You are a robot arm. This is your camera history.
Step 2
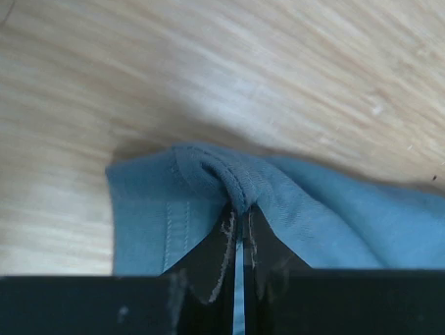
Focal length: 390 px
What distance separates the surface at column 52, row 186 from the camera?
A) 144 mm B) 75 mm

A

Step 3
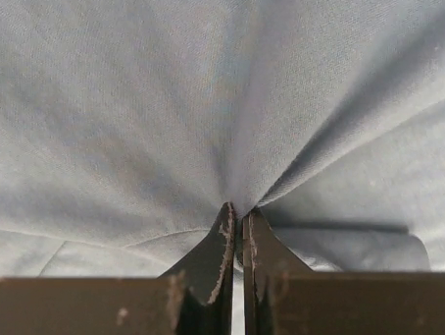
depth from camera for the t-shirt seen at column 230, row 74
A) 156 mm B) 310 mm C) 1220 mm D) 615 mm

A

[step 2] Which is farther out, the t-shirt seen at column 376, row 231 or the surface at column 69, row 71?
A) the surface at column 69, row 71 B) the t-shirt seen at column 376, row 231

B

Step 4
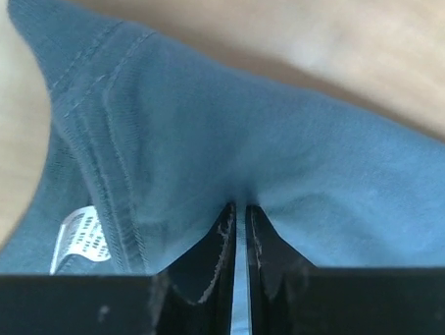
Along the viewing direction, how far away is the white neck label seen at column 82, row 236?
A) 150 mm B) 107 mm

A

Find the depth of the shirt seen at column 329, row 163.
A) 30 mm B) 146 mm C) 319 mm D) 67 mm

B

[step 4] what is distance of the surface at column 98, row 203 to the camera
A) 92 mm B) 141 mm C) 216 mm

B

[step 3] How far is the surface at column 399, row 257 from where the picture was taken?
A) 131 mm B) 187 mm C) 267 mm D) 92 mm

B

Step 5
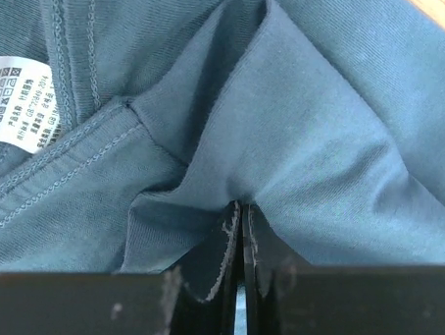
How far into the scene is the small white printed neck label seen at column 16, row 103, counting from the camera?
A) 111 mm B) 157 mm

A

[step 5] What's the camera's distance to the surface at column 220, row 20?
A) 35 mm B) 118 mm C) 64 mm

B

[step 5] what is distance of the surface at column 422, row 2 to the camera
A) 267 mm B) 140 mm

B

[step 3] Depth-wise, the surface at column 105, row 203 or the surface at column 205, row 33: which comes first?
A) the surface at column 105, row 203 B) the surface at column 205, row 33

B

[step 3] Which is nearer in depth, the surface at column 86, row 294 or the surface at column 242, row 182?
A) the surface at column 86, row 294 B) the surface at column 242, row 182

A

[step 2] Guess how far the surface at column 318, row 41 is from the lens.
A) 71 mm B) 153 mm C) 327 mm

B

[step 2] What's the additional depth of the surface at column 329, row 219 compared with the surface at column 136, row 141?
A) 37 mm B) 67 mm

A

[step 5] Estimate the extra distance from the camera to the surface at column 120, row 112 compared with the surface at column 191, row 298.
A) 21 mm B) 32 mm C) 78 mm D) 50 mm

C

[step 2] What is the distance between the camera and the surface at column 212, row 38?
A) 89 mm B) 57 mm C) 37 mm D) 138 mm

D

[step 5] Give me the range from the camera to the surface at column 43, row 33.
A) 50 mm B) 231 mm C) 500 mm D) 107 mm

D

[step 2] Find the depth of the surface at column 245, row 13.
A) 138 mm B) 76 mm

A

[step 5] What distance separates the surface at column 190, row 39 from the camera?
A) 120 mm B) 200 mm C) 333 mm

A

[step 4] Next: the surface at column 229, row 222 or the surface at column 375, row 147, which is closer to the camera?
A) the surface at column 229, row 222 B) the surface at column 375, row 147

A

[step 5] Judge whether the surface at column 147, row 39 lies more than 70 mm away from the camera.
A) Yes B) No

A

